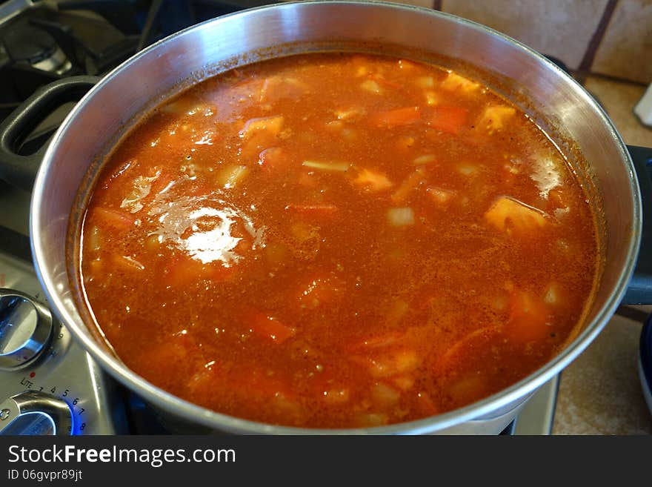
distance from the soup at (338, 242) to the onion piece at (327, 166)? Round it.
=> 5 cm.
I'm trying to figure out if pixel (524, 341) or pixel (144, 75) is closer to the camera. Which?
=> Pixel (524, 341).
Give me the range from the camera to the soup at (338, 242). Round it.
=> 40 cm.
